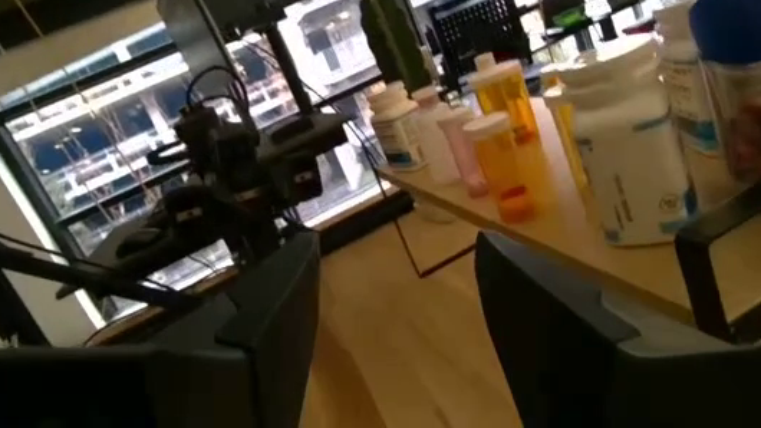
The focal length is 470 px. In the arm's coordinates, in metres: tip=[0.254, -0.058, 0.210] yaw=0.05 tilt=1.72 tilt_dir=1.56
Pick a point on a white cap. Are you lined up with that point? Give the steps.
White cap: at (493, 124)
Going straight down, the gripper lands: below the picture
Offset right in the picture ≈ 0.063 m
Offset up in the picture ≈ 0.154 m
Picture right, in the arm's axes = (cos(yaw), sin(yaw)) = (cos(0.05), sin(0.05)) = (0.999, 0.050)
Picture up, in the arm's axes = (-sin(yaw), cos(yaw)) = (-0.050, 0.999)
Move = offset right · picture right + offset up · picture up = 0.063 · (0.999, 0.050) + 0.154 · (-0.050, 0.999) = (0.055, 0.157) m
Goal = tip + move = (0.254, -0.058) + (0.055, 0.157) = (0.309, 0.099) m
Distance to move = √(0.055² + 0.157²) = 0.166 m
Lined up (within 0.02 m)? 0.166 ≥ 0.02, so no
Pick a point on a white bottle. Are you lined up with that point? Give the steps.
White bottle: at (395, 121)
Going straight down, the gripper lands: below the picture
Offset right in the picture ≈ 0.018 m
Offset up in the picture ≈ 0.339 m
Picture right, in the arm's axes = (cos(yaw), sin(yaw)) = (cos(0.05), sin(0.05)) = (0.999, 0.050)
Picture up, in the arm's axes = (-sin(yaw), cos(yaw)) = (-0.050, 0.999)
Move = offset right · picture right + offset up · picture up = 0.018 · (0.999, 0.050) + 0.339 · (-0.050, 0.999) = (0.001, 0.340) m
Goal = tip + move = (0.254, -0.058) + (0.001, 0.340) = (0.255, 0.282) m
Distance to move = √(0.001² + 0.340²) = 0.340 m
Lined up (within 0.02 m)? 0.340 ≥ 0.02, so no
